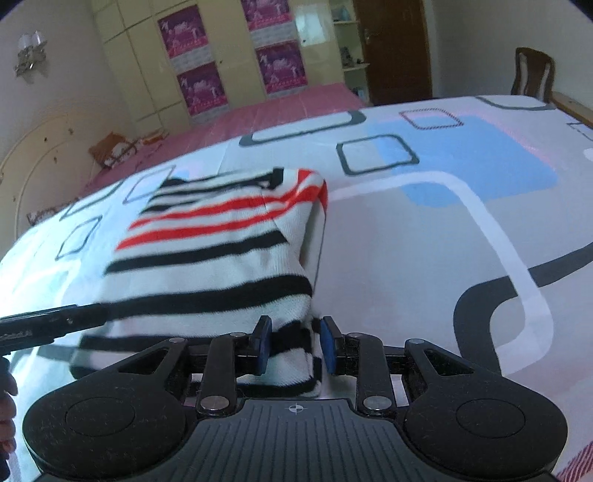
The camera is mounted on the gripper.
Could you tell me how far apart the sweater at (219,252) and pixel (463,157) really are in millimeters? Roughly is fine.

344 mm.

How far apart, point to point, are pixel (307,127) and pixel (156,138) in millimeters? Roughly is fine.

2346 mm.

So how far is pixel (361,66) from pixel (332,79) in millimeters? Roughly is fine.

441 mm.

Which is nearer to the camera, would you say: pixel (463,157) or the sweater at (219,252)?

The sweater at (219,252).

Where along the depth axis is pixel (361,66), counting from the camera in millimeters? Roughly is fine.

2304 mm.

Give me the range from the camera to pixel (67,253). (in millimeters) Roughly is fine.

403 mm.

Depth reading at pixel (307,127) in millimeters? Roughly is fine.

510 mm.

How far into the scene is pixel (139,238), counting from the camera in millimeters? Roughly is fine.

250 mm.

